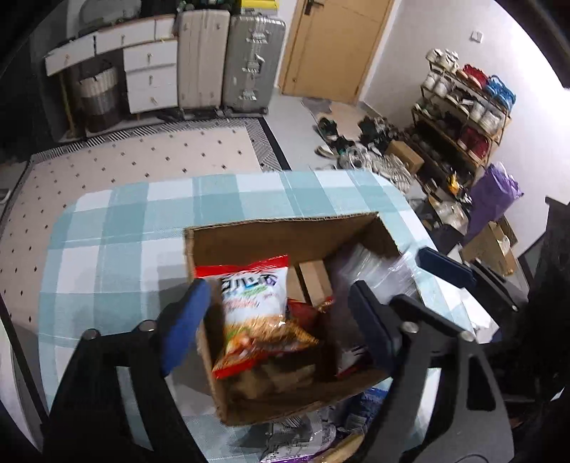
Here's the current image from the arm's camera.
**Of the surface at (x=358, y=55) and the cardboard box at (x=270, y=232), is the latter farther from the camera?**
no

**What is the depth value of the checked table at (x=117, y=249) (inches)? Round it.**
9

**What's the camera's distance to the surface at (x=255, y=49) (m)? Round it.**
1.01

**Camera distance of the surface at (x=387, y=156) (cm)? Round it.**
127

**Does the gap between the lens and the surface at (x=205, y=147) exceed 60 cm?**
yes

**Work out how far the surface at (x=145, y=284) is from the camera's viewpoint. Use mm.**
224

